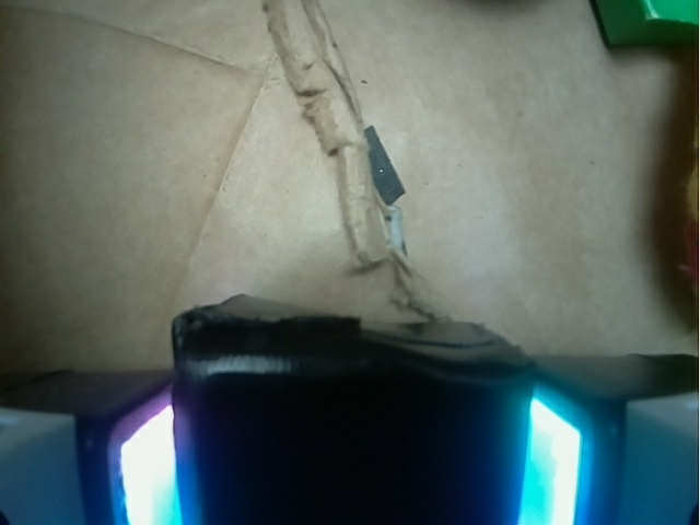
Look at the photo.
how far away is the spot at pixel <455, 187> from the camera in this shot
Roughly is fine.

about 0.07 m

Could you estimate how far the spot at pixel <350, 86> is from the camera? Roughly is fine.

about 0.07 m

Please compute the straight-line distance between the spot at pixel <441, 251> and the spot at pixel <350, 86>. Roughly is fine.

about 0.04 m

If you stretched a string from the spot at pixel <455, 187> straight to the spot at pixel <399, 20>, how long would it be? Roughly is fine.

about 0.04 m

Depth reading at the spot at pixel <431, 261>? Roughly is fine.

about 0.07 m

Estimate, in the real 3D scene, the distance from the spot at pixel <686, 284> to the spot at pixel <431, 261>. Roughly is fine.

about 0.06 m

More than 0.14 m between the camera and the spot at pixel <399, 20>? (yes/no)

no

